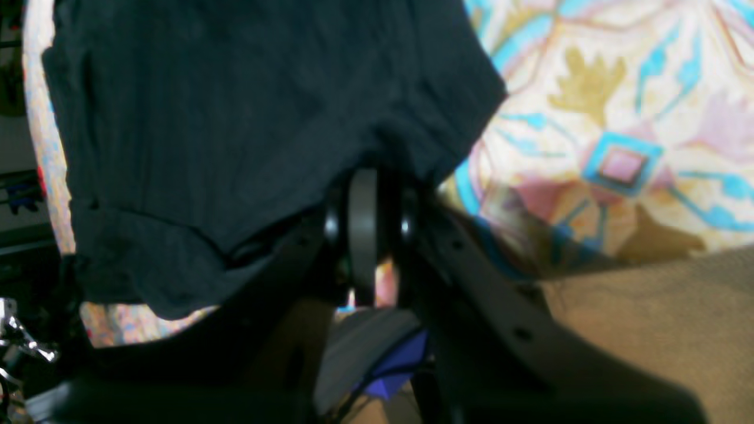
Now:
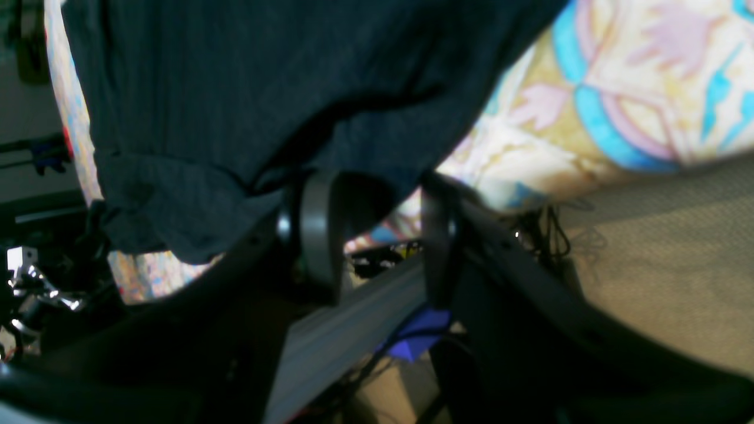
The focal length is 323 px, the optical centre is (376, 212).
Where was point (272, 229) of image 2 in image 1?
on the gripper
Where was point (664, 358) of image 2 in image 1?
on the gripper
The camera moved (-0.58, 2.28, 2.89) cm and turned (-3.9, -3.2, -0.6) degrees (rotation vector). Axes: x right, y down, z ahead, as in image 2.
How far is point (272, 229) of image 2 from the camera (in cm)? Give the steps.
In image 1: it moves with the camera, so can't triangulate
Depth by eye ≈ 8.7 cm
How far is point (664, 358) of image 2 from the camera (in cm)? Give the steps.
In image 1: it moves with the camera, so can't triangulate
Depth by eye ≈ 4.9 cm
